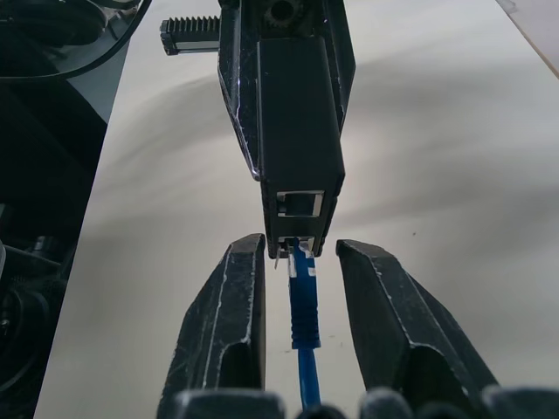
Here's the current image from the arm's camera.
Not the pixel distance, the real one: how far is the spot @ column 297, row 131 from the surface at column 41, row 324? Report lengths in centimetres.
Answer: 32.8 cm
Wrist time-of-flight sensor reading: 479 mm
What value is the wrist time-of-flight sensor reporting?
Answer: 479 mm
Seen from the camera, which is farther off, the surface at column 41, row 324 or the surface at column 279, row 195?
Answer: The surface at column 41, row 324
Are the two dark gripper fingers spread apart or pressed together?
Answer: Spread apart
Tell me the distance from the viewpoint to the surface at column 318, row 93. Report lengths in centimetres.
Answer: 8.2 cm
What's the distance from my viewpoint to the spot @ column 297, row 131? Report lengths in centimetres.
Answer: 7.8 cm
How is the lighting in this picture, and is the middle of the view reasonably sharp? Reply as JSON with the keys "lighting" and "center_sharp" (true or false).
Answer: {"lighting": "dim", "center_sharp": true}
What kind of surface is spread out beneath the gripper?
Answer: A plain, pale flat surface
